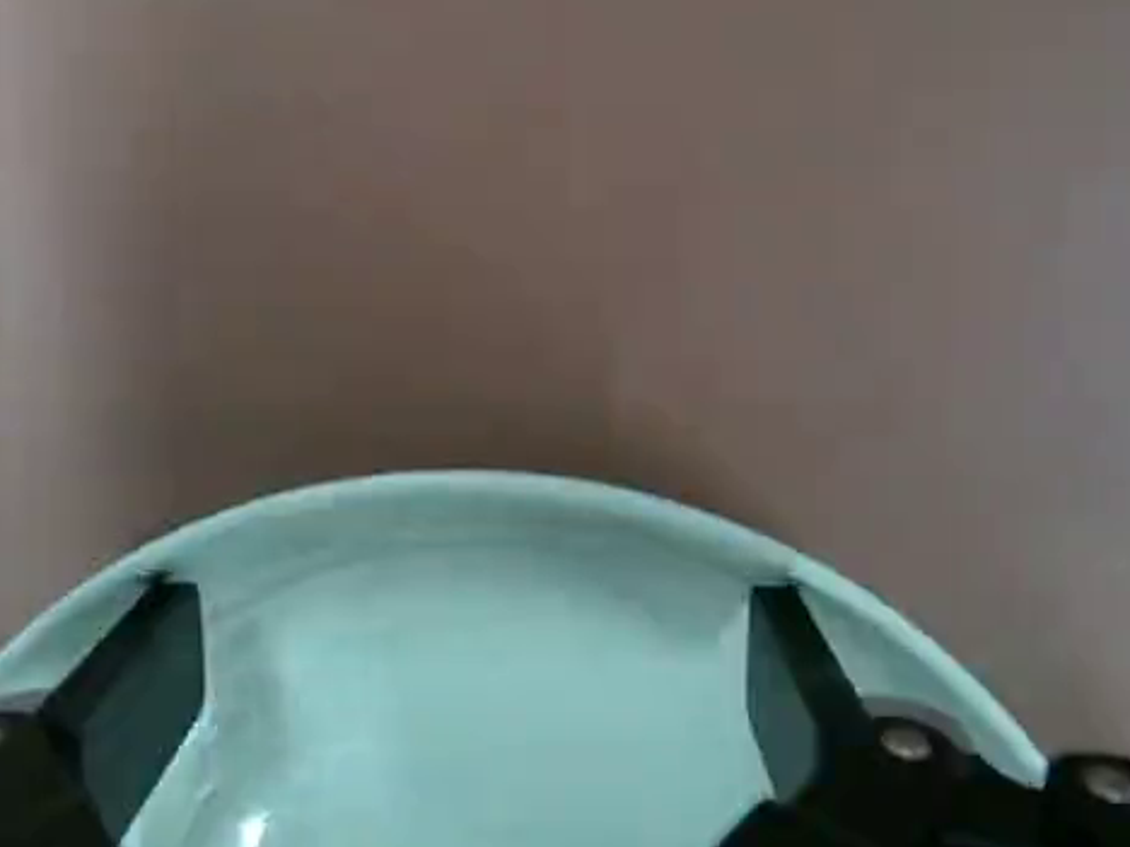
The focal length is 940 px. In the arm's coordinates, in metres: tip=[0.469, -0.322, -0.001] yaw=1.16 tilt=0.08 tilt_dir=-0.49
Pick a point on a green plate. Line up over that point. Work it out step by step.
Green plate: pixel (476, 715)
Going straight down, the gripper lands at: (481, 599)
Error right in the image ~ -0.001 m
Error up in the image ~ -0.020 m
Image right, in the arm's axes = (cos(yaw), sin(yaw)) = (cos(1.16), sin(1.16)) = (0.399, 0.917)
Image up, in the arm's axes = (-sin(yaw), cos(yaw)) = (-0.917, 0.399)
Move = error right * image right + error up * image up = -0.001 * (0.399, 0.917) + (-0.020) * (-0.917, 0.399) = (0.018, -0.009) m
Goal = tip + move = (0.469, -0.322) + (0.018, -0.009) = (0.487, -0.331) m
Length of the move = sqrt(0.018**2 + (-0.009)**2) = 0.02012 m
Lined up before the move (within 0.02 m)? 0.02012 >= 0.02, so no
